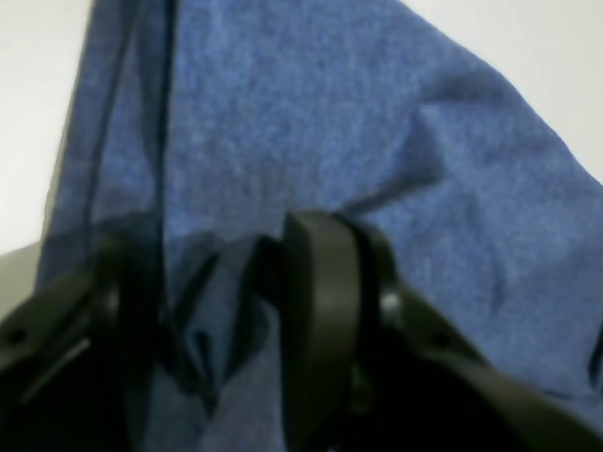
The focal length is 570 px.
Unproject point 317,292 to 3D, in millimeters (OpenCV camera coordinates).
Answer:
(2, 10, 89)

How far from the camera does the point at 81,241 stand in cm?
10.8

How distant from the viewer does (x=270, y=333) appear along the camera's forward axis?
0.407 feet

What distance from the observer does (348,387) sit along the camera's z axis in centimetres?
9.3

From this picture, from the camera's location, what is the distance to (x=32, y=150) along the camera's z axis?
0.11 metres

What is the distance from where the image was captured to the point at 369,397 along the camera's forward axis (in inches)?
3.66

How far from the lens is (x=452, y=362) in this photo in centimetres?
8.0

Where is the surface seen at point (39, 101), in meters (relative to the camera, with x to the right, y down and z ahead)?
(-0.054, -0.025, 0.114)

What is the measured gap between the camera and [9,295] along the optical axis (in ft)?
0.35

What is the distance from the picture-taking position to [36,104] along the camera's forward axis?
114 mm
